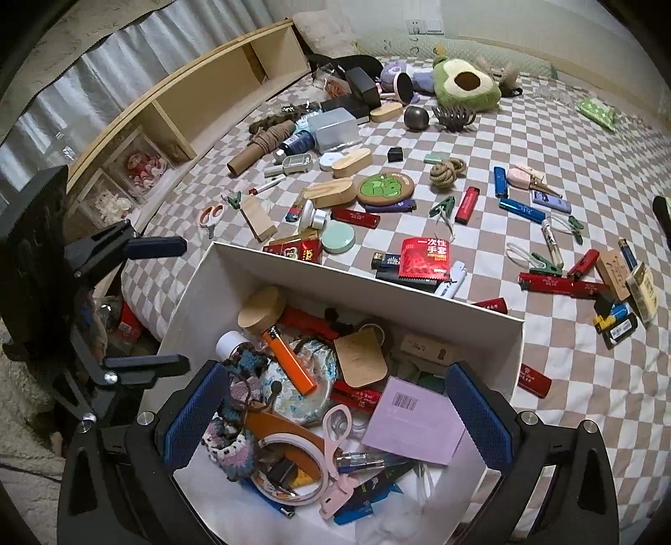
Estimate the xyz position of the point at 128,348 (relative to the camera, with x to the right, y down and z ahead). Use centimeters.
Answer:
(-55.4, 15.5, 51.0)

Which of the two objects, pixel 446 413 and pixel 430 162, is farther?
pixel 430 162

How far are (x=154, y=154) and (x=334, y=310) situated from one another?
0.782 m

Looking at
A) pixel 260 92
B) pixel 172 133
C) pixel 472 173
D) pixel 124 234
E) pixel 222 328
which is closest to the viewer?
pixel 124 234

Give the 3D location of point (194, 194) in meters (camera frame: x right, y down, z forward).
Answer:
(-0.364, -0.243, 0.559)

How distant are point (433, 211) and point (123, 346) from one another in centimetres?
76.7

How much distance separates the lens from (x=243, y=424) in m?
0.249

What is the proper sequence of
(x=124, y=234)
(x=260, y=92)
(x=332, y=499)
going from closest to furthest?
(x=124, y=234), (x=332, y=499), (x=260, y=92)

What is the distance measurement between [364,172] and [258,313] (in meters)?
0.330

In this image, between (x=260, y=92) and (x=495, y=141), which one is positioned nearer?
(x=495, y=141)

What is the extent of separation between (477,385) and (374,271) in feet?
0.865

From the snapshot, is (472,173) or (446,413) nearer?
(446,413)

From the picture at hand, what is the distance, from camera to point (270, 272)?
280 mm

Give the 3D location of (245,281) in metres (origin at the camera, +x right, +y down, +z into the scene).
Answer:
(-0.120, -0.011, 0.327)

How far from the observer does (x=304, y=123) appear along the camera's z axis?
56.4 centimetres

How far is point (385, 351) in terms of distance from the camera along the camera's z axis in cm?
25.4

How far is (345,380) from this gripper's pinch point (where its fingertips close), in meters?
0.119

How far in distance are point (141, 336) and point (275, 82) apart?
1127 mm

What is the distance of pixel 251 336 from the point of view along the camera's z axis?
31.3 centimetres

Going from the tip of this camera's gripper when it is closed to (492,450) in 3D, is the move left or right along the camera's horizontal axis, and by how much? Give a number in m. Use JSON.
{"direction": "right", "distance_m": 0.050}

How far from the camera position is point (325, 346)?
0.270 metres

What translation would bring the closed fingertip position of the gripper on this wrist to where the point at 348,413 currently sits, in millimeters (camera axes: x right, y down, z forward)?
(10, 84, 106)

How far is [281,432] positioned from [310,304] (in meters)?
0.156

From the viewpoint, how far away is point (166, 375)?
0.390 feet

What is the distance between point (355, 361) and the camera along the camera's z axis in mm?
246

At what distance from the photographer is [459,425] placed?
0.665ft

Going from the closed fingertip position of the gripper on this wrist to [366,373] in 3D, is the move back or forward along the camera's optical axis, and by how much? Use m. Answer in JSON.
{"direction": "forward", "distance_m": 0.107}
